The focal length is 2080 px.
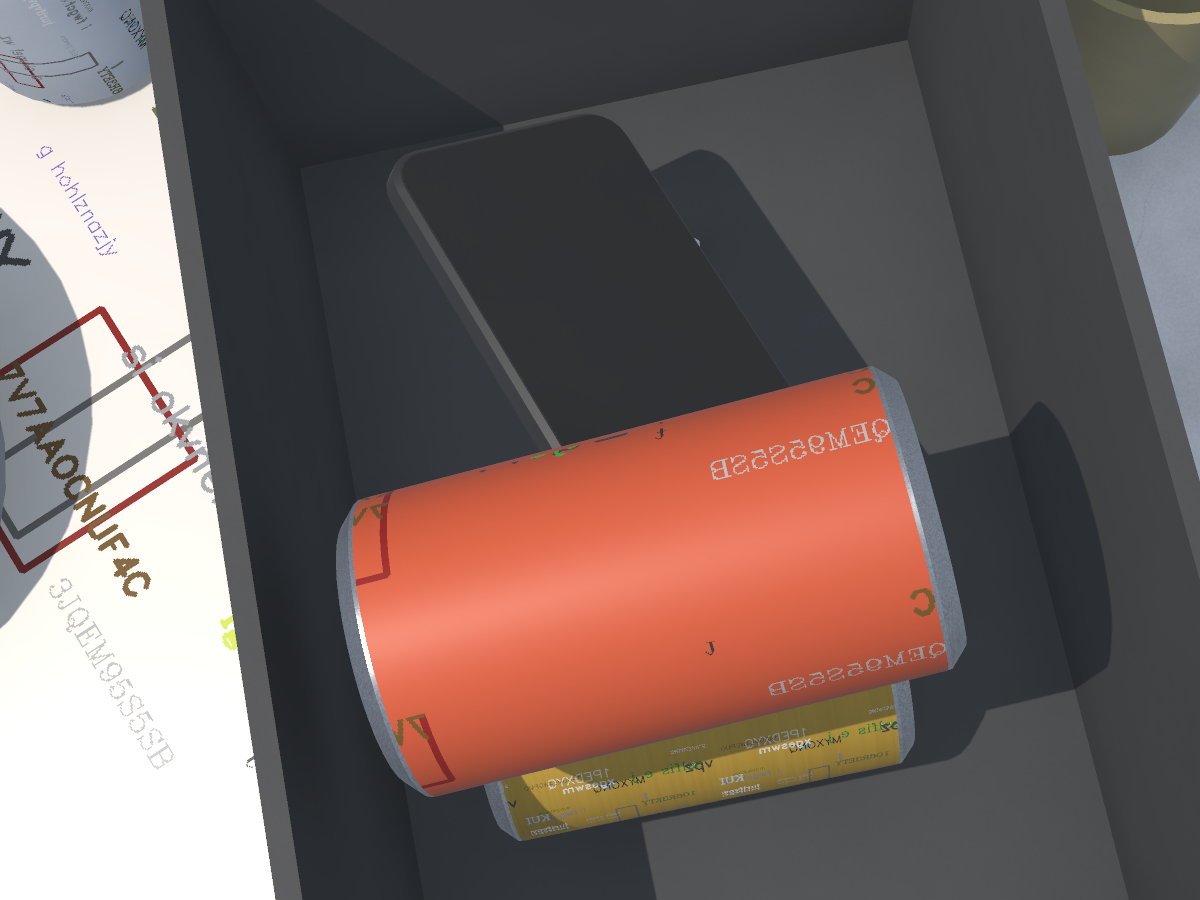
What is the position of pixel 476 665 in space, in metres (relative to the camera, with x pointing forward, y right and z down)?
(0.417, -0.025, 0.043)

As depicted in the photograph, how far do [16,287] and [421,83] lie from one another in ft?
0.47

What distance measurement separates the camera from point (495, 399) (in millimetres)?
614

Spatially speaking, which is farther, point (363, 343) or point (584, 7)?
point (363, 343)

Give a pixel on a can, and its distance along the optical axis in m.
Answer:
(648, 584), 0.413 m

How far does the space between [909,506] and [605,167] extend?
0.17m

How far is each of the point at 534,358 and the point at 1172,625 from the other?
16.0 centimetres

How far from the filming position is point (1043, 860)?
0.57 m

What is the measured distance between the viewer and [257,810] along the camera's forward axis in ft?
1.94

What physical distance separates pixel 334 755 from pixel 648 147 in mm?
231

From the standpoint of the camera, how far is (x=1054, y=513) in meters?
0.56

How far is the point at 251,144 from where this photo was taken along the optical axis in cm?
55.2

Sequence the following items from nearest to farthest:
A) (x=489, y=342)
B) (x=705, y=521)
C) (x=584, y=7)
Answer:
(x=705, y=521)
(x=489, y=342)
(x=584, y=7)

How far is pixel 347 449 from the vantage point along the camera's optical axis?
0.61m

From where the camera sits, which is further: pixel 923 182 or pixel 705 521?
pixel 923 182

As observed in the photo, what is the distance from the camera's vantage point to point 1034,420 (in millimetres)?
558

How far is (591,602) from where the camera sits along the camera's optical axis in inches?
16.32

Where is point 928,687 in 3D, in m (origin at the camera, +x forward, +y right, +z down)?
(0.584, 0.092, 0.067)
